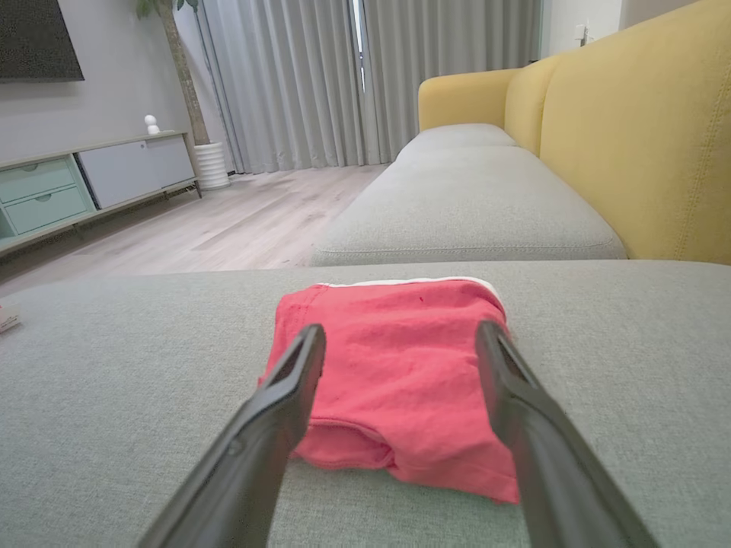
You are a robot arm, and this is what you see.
What's the distance from my viewpoint to the folded garment at x=395, y=357? Roughly is fine.
22 centimeters
What's the distance from my viewpoint to pixel x=719, y=173? Roughly is fine.
45 centimeters
What's the distance from my viewpoint to pixel x=48, y=190? Roughly is fine.
198 centimeters
